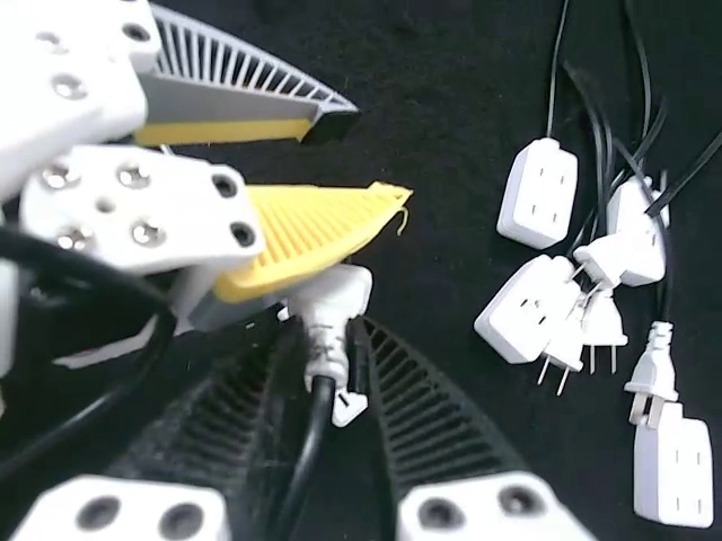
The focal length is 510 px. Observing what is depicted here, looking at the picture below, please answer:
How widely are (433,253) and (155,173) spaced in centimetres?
19.4

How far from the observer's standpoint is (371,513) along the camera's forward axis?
0.762 feet

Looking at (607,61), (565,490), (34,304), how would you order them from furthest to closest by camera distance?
(607,61) → (565,490) → (34,304)

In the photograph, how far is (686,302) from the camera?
286 millimetres

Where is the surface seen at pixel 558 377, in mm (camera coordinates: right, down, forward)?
(104, 58, 262)

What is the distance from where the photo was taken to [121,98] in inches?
3.22

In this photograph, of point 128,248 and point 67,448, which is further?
point 67,448

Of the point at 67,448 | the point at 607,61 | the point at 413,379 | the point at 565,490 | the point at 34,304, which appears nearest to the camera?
the point at 34,304

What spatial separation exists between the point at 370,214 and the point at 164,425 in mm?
65

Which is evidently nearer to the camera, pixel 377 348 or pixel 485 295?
pixel 377 348

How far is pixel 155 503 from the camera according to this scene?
0.072 metres

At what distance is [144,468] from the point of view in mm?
82

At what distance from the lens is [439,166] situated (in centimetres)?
27.1

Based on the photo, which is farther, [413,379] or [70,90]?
[413,379]

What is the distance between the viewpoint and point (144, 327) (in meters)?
0.086

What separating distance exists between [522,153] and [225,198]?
8.51 inches

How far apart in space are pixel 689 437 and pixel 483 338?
11.1 cm

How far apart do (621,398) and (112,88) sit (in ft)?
0.899

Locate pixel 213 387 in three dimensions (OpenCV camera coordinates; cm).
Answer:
(-2.8, 2.4, 10.0)

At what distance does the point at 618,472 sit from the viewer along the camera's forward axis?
260 mm

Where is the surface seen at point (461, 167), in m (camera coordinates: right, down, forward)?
(0.057, -0.052, 0.273)

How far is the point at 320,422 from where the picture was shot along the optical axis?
108 mm

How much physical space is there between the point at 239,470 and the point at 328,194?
0.205 feet
